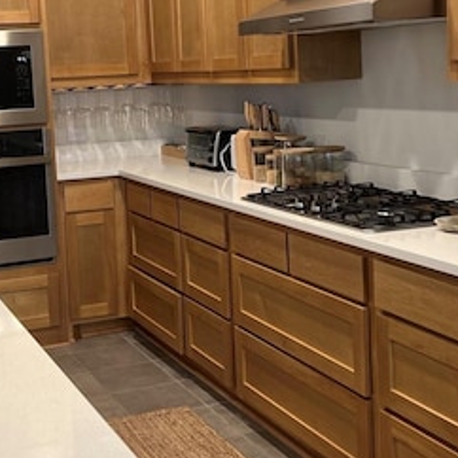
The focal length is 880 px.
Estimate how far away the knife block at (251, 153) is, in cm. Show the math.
Edges: (252, 129), (252, 180)
Real size ~ 23.7 cm
Size in pixels = 180 - 129 = 51 px
Distance from the camera = focal length * real size / size in pixels = 880 * 23.7 / 51 = 408.9 cm
